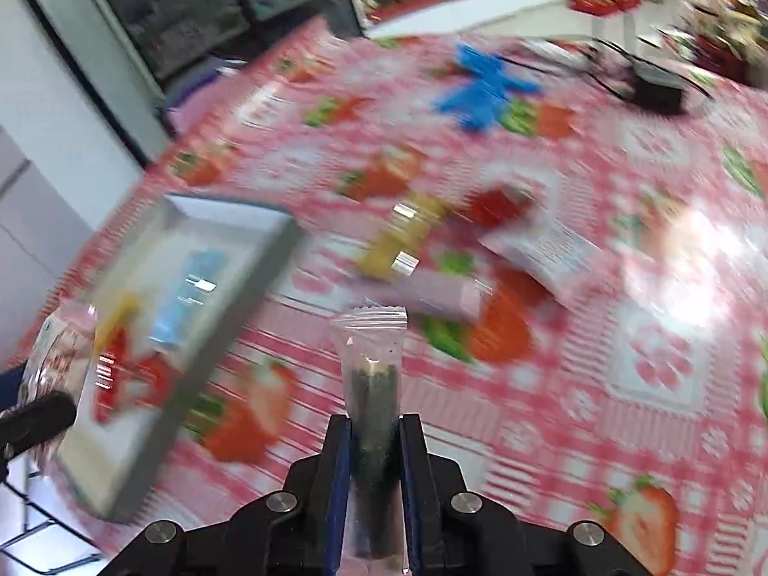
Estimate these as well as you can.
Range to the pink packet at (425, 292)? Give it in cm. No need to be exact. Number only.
25

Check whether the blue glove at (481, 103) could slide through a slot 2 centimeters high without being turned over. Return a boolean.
False

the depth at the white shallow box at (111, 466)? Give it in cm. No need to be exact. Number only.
26

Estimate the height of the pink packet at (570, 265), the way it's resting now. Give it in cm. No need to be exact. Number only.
2

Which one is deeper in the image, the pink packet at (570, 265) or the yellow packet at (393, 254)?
yellow packet

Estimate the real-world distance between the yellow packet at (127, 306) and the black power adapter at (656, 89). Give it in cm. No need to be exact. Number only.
61

